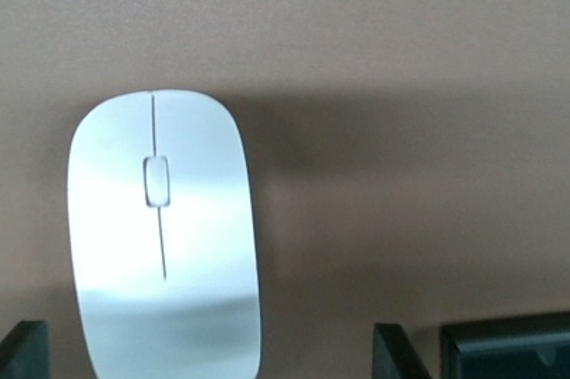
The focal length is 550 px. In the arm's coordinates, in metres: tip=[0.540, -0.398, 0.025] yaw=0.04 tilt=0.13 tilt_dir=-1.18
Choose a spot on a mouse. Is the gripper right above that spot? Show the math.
Mouse: at (164, 244)
Where the gripper would land: (212, 306)
Offset right in the image ≈ -0.014 m
Offset up in the image ≈ 0.023 m
Image right, in the arm's axes = (cos(yaw), sin(yaw)) = (cos(0.04), sin(0.04)) = (0.999, 0.040)
Image up, in the arm's axes = (-sin(yaw), cos(yaw)) = (-0.040, 0.999)
Move = offset right × image right + offset up × image up = -0.014 × (0.999, 0.040) + 0.023 × (-0.040, 0.999) = (-0.015, 0.022) m
Goal = tip + move = (0.540, -0.398) + (-0.015, 0.022) = (0.525, -0.376) m
Length of the move = √((-0.015)² + 0.022²) = 0.027 m
Lined up (within 0.02 m)? 0.027 ≥ 0.02, so no
